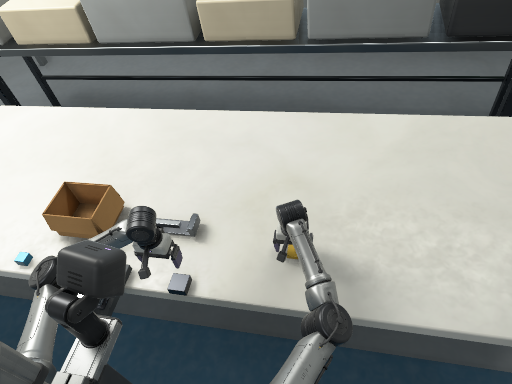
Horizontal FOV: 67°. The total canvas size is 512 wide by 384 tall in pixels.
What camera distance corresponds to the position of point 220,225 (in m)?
1.41

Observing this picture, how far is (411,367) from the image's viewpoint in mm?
1748

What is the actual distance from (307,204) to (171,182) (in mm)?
562

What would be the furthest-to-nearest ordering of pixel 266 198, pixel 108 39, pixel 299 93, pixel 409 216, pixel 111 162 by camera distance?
pixel 299 93 → pixel 108 39 → pixel 111 162 → pixel 266 198 → pixel 409 216

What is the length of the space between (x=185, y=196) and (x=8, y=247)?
0.68 meters

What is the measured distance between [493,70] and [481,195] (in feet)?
7.50

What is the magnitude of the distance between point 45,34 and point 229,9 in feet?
3.76

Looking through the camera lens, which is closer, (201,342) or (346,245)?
(346,245)

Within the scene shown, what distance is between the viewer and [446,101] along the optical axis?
2.92 metres

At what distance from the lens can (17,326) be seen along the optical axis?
2126 mm

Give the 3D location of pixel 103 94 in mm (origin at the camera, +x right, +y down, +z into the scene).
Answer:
(-1402, -896, 3581)

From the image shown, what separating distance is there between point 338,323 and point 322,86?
2625 mm

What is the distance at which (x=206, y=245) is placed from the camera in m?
1.36

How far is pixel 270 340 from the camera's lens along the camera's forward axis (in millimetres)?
1905

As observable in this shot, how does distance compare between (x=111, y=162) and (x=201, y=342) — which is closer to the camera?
(x=111, y=162)

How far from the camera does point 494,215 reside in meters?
1.29

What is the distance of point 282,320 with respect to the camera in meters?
1.97

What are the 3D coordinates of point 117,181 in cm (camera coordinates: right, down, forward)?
(-57.8, -4.4, 162.6)

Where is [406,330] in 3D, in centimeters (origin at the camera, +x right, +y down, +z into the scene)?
(43.1, 39.7, 111.6)

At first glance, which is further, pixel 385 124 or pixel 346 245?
pixel 385 124

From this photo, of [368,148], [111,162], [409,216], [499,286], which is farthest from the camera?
[111,162]

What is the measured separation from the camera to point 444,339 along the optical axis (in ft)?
5.96

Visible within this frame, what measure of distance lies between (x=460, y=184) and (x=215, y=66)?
2.77 meters
